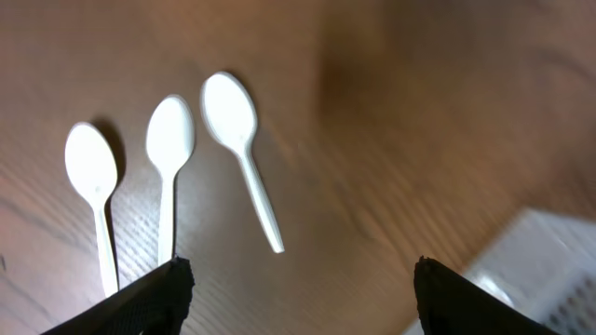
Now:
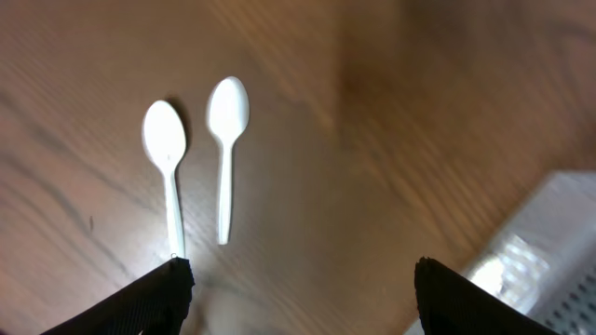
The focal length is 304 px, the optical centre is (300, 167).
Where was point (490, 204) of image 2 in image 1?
[459, 240]
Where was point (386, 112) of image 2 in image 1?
[353, 141]
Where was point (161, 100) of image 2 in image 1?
[85, 122]
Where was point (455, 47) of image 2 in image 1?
[433, 71]
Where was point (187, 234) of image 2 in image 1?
[122, 273]
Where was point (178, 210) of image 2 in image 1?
[110, 247]
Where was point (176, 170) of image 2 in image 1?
[107, 203]
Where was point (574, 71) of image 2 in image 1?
[555, 102]
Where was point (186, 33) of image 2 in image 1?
[118, 42]
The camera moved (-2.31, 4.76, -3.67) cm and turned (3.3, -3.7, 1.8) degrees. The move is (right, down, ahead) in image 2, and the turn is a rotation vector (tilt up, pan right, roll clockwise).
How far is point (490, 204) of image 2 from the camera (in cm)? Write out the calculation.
In image 1: (459, 240)
Lens distortion: small
Without the rotation = (459, 240) rotated by (-3.3, 3.7, -1.8) degrees = (490, 256)
Parallax in y = 256 - 204 = 52 px
Pixels from centre = 256 - 167 = 89 px
Depth = (focal length * move down - pixels from centre * move ahead) / parallax = (304 * 4.76 - 89 * (-3.67)) / 52 = (1447.04 - (-326.63)) / 52 = 1773.67 / 52 = 34.1 cm
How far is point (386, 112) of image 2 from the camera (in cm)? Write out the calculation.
In image 1: (353, 141)
Lens distortion: small
Without the rotation = (353, 141) rotated by (-3.3, 3.7, -1.8) degrees = (373, 156)
Parallax in y = 156 - 112 = 44 px
Pixels from centre = 156 - 167 = -11 px
Depth = (focal length * move down - pixels from centre * move ahead) / parallax = (304 * 4.76 - (-11) * (-3.67)) / 44 = (1447.04 - 40.37) / 44 = 1406.67 / 44 = 32.0 cm
